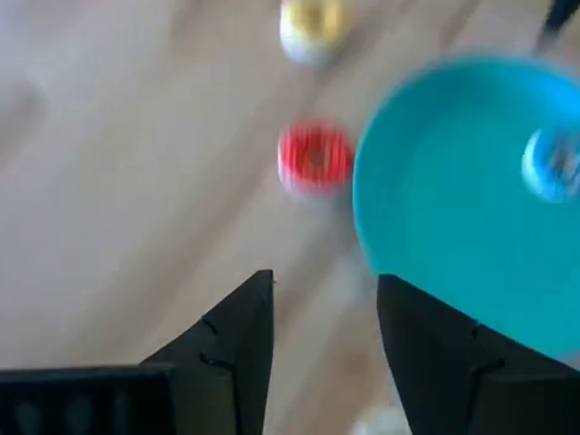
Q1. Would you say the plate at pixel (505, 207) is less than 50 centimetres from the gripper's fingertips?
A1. Yes.

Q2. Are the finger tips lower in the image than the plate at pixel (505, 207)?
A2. Yes.

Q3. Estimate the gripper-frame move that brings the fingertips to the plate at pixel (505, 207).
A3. 14.8 centimetres to the right; 3.5 centimetres down; 18.5 centimetres forward.

